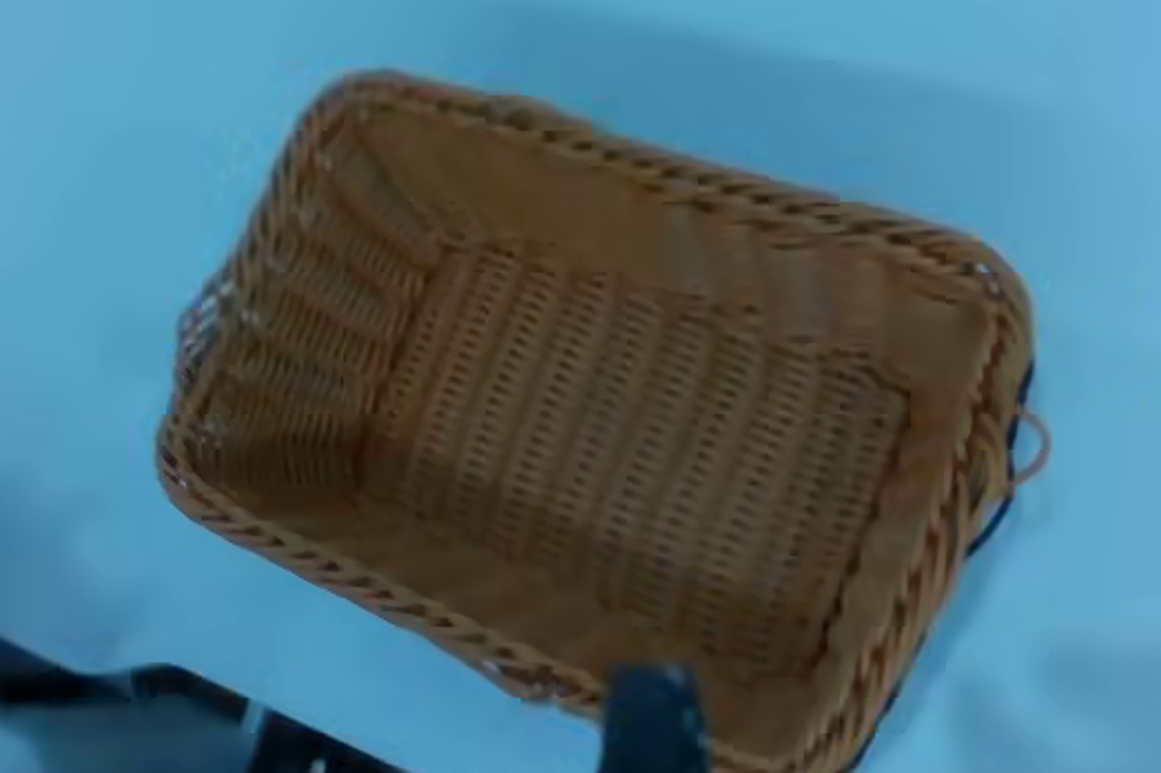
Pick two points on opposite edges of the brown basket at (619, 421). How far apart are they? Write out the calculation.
True size: about 31.2 cm
Edge pixels: (245, 235), (961, 566)
Size in the image = sqrt((961 - 245)^2 + (566 - 235)^2) = 789 px
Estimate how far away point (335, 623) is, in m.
0.657
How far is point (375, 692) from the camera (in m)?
0.644
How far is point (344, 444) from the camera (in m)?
0.646
